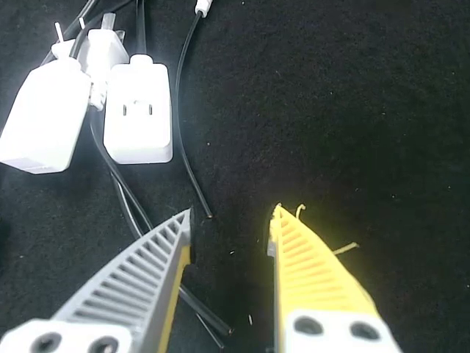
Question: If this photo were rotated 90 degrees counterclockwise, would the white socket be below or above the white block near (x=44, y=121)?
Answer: above

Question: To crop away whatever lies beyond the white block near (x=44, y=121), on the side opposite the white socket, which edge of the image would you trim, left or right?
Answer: left

